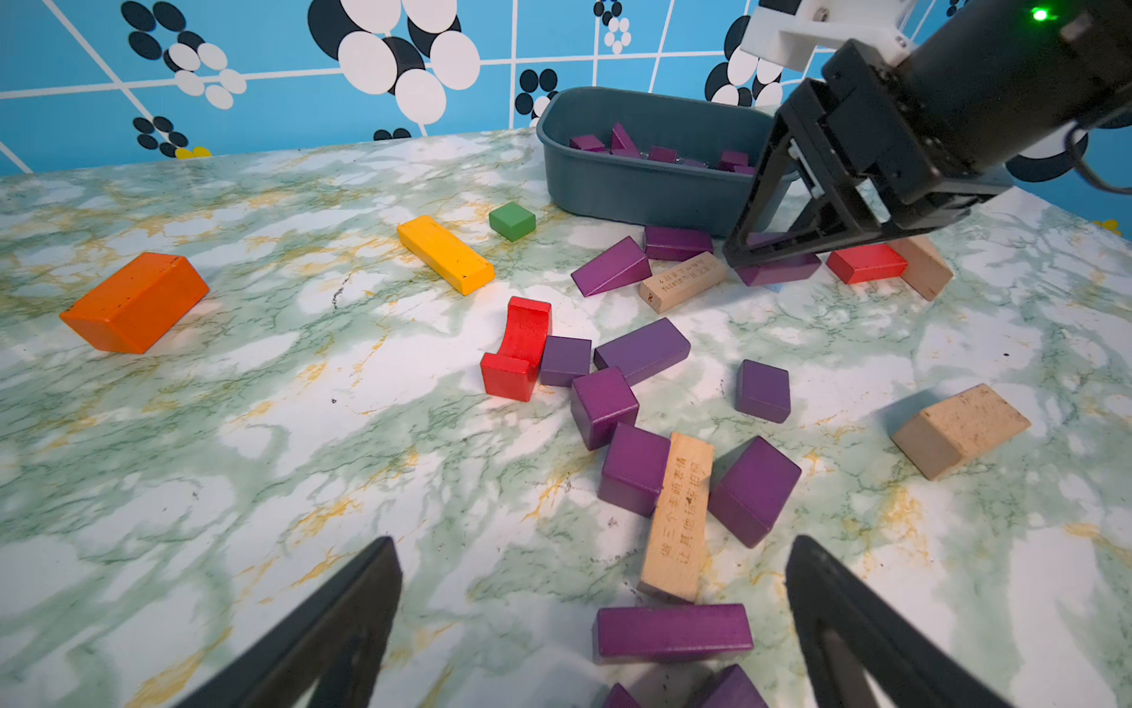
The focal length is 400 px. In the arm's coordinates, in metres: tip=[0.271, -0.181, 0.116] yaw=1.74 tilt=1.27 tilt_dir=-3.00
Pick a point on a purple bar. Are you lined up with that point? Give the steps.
Purple bar: at (642, 352)
Going straight down, the gripper lands at: (566, 650)
Gap right in the picture ~ 0.046 m
Gap up in the picture ~ 0.148 m
Picture right, in the arm's axes = (cos(yaw), sin(yaw)) = (cos(1.74), sin(1.74)) = (-0.168, 0.986)
Picture up, in the arm's axes = (-sin(yaw), cos(yaw)) = (-0.986, -0.168)
Move = gap right * picture right + gap up * picture up = 0.046 * (-0.168, 0.986) + 0.148 * (-0.986, -0.168) = (-0.154, 0.020) m
Target = tip + move = (0.271, -0.181) + (-0.154, 0.020) = (0.117, -0.161) m
Length of the move = sqrt((-0.154)**2 + 0.020**2) = 0.155 m
Lined up (within 0.02 m)? 0.155 >= 0.02, so no
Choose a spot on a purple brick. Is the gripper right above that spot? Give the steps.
Purple brick: at (749, 497)
Going straight down, the gripper lands at: (566, 650)
Gap right in the picture ~ 0.089 m
Gap up in the picture ~ 0.055 m
Picture right, in the arm's axes = (cos(yaw), sin(yaw)) = (cos(1.74), sin(1.74)) = (-0.168, 0.986)
Picture up, in the arm's axes = (-sin(yaw), cos(yaw)) = (-0.986, -0.168)
Move = gap right * picture right + gap up * picture up = 0.089 * (-0.168, 0.986) + 0.055 * (-0.986, -0.168) = (-0.069, 0.079) m
Target = tip + move = (0.271, -0.181) + (-0.069, 0.079) = (0.202, -0.102) m
Length of the move = sqrt((-0.069)**2 + 0.079**2) = 0.105 m
Lined up (within 0.02 m)? 0.105 >= 0.02, so no
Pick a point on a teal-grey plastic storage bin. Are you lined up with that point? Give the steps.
Teal-grey plastic storage bin: at (599, 185)
Going straight down, the gripper lands at: (566, 650)
Gap right in the picture ~ 0.018 m
Gap up in the picture ~ 0.306 m
Picture right, in the arm's axes = (cos(yaw), sin(yaw)) = (cos(1.74), sin(1.74)) = (-0.168, 0.986)
Picture up, in the arm's axes = (-sin(yaw), cos(yaw)) = (-0.986, -0.168)
Move = gap right * picture right + gap up * picture up = 0.018 * (-0.168, 0.986) + 0.306 * (-0.986, -0.168) = (-0.305, -0.034) m
Target = tip + move = (0.271, -0.181) + (-0.305, -0.034) = (-0.034, -0.215) m
Length of the move = sqrt((-0.305)**2 + (-0.034)**2) = 0.307 m
Lined up (within 0.02 m)? 0.307 >= 0.02, so no
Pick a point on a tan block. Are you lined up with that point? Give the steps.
Tan block: at (968, 423)
Going straight down, the gripper lands at: (566, 650)
Gap right in the picture ~ 0.224 m
Gap up in the picture ~ 0.094 m
Picture right, in the arm's axes = (cos(yaw), sin(yaw)) = (cos(1.74), sin(1.74)) = (-0.168, 0.986)
Picture up, in the arm's axes = (-sin(yaw), cos(yaw)) = (-0.986, -0.168)
Move = gap right * picture right + gap up * picture up = 0.224 * (-0.168, 0.986) + 0.094 * (-0.986, -0.168) = (-0.130, 0.205) m
Target = tip + move = (0.271, -0.181) + (-0.130, 0.205) = (0.141, 0.024) m
Length of the move = sqrt((-0.130)**2 + 0.205**2) = 0.243 m
Lined up (within 0.02 m)? 0.243 >= 0.02, so no
